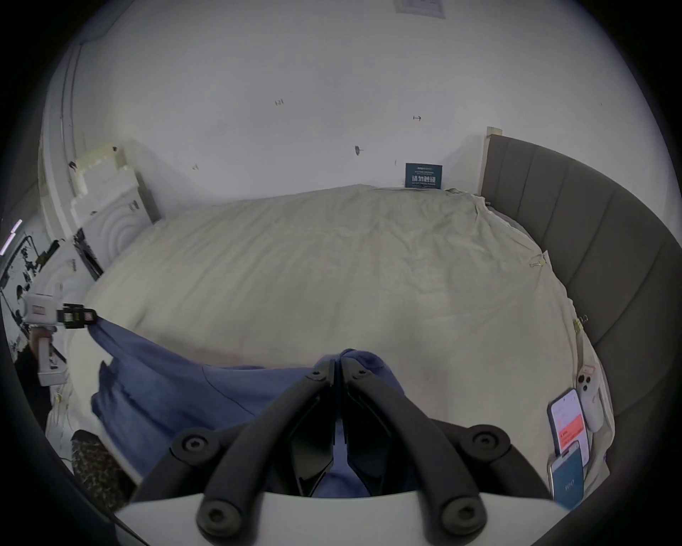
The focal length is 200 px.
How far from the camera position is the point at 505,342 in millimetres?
250

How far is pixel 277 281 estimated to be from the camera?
430 mm

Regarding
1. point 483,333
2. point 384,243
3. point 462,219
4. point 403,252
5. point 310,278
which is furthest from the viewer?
point 462,219

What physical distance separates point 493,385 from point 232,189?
1.344 meters

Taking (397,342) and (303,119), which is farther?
(303,119)

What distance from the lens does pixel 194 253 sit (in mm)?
572

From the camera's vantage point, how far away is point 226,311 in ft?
1.227

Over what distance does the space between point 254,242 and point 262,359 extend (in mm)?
390

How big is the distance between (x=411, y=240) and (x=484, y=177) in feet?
1.914

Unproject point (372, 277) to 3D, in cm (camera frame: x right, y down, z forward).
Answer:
(6.3, 0.8, 41.0)

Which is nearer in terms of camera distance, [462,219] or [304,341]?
[304,341]

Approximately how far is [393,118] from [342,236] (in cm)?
63.3

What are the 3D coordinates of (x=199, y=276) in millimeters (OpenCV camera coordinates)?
(-395, 9, 470)

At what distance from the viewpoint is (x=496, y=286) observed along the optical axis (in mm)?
337

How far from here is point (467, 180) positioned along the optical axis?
0.799 m

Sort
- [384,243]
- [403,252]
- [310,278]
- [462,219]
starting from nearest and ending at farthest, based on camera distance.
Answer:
[310,278]
[403,252]
[384,243]
[462,219]

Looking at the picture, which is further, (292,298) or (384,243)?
(384,243)

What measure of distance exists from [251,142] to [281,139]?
0.173 meters

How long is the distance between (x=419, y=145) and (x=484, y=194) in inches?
14.20

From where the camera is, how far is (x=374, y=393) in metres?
0.069

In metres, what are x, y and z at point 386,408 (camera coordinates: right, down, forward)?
(0.016, 0.048, 0.060)

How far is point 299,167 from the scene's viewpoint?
0.898 meters

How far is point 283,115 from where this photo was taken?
2.388 ft
